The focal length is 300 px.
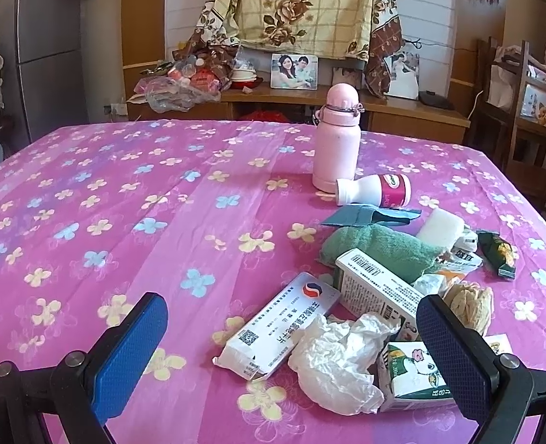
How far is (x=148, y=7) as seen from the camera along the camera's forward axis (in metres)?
1.38

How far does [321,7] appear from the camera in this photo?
1.23 metres

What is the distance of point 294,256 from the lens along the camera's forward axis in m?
0.34

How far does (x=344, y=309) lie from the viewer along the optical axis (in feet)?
0.89

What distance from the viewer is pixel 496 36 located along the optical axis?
45.01 inches

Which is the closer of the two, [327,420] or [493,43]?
[327,420]

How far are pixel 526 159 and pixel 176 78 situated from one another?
2.00 metres

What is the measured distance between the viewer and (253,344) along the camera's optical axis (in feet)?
0.72

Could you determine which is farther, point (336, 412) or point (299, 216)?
point (299, 216)

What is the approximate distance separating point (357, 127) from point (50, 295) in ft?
1.54

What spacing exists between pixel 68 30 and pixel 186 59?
0.89 meters

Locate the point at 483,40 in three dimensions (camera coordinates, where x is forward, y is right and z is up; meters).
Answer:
(1.192, 1.238, 1.091)

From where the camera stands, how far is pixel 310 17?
127.3 cm

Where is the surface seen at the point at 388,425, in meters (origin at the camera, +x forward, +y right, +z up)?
(0.172, 0.083, -0.154)

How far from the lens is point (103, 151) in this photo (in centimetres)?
63.6

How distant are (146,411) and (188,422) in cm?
3.6

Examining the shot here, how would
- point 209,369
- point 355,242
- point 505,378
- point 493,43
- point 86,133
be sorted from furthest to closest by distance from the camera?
1. point 493,43
2. point 86,133
3. point 355,242
4. point 209,369
5. point 505,378
